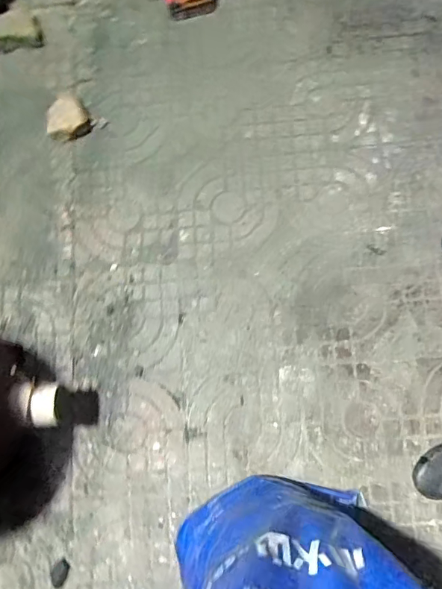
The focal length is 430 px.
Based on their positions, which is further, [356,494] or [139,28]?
[139,28]

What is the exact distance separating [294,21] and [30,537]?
1.381 meters

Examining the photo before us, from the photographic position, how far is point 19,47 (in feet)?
3.778

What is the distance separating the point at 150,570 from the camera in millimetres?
889

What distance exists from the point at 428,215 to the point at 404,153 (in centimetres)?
16.1

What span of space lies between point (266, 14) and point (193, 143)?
15.66 inches

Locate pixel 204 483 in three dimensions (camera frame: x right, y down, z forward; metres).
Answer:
(-0.034, 0.399, 0.908)

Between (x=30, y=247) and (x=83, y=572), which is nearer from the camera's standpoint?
(x=83, y=572)

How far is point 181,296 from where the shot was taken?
3.275ft

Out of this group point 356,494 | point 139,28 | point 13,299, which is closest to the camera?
point 356,494

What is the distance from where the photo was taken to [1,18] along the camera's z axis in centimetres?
115.3

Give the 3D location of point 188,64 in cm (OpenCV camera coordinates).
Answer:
(-8.5, -60.2, 112.6)

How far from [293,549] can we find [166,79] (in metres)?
1.091

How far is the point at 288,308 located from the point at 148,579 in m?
0.642

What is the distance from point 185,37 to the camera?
1147 mm

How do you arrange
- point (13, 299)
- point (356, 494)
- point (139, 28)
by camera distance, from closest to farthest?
point (356, 494)
point (13, 299)
point (139, 28)

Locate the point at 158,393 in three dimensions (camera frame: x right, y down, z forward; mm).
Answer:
(-138, 219, 953)

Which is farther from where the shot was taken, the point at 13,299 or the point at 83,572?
the point at 13,299

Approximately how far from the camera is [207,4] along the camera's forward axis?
3.795ft

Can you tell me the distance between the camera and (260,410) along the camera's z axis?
0.937 metres

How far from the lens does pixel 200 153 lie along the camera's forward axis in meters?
1.083

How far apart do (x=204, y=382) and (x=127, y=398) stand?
17.6cm

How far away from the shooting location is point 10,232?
1.058m
